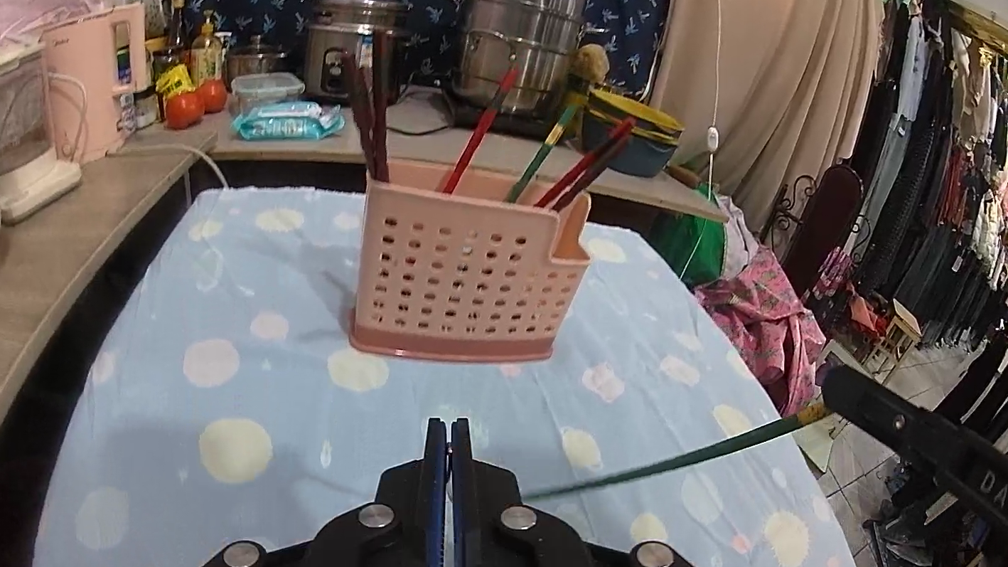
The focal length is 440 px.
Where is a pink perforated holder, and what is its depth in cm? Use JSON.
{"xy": [465, 276], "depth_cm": 32.5}
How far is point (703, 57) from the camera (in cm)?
95.4
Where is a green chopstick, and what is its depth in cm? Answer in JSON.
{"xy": [556, 128], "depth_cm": 32.8}
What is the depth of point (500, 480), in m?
0.095
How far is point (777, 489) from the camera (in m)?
0.308
